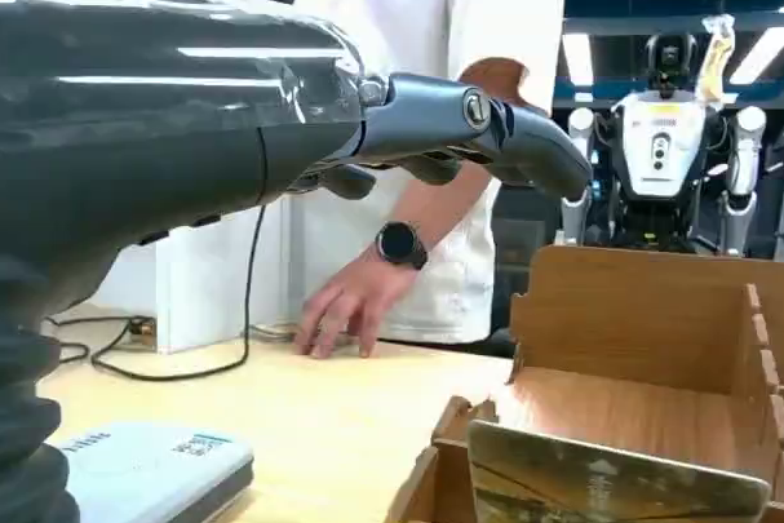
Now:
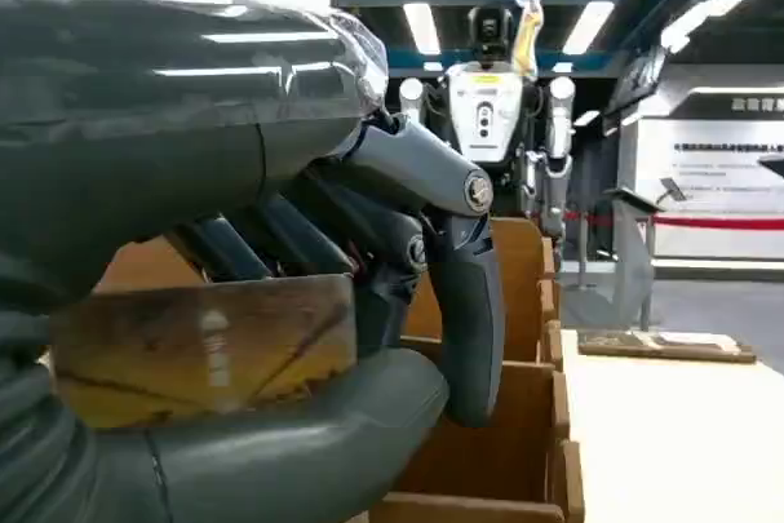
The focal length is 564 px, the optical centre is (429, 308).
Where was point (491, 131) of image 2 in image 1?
[666, 163]
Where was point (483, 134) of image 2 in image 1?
[657, 167]
